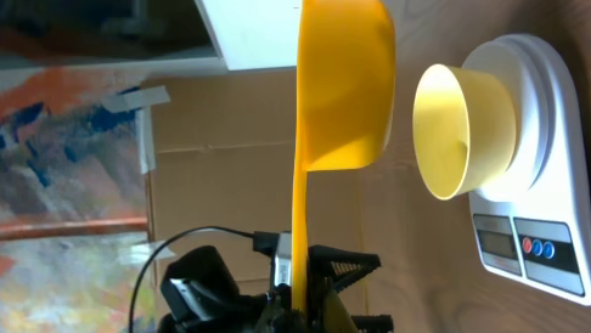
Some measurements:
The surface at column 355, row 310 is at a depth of 1112 mm.
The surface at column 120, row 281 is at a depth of 1108 mm.
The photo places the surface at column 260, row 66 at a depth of 1147 mm.
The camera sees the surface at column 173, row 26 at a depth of 1134 mm.
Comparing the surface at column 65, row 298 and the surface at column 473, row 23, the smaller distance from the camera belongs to the surface at column 473, row 23.
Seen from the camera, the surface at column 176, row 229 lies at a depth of 1119 mm.
